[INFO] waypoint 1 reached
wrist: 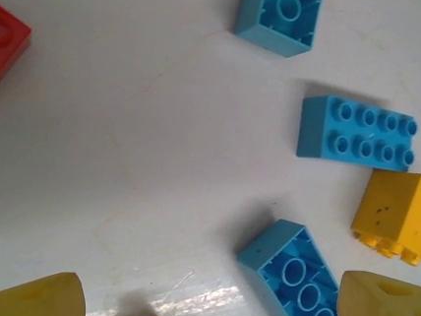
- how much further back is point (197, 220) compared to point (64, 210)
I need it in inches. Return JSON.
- {"value_in": 1.0}
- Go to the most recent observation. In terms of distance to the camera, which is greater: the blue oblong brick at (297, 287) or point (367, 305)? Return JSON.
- {"value": "blue oblong brick at (297, 287)"}
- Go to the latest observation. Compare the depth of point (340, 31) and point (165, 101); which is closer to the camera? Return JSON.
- {"value": "point (165, 101)"}
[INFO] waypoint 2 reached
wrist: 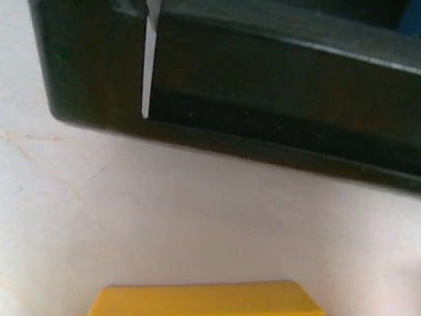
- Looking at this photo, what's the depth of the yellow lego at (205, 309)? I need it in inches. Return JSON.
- {"value_in": 3.1}
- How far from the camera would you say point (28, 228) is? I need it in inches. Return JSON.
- {"value_in": 3.7}
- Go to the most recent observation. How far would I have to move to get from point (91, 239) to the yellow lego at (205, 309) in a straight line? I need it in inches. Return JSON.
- {"value_in": 1.3}
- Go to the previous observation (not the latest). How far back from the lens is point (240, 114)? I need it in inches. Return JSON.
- {"value_in": 7.4}
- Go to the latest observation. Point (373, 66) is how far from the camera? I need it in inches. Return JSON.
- {"value_in": 2.2}
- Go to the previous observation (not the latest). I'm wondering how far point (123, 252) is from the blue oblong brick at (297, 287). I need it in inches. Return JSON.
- {"value_in": 3.2}
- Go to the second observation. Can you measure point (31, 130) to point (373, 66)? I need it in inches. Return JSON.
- {"value_in": 2.9}
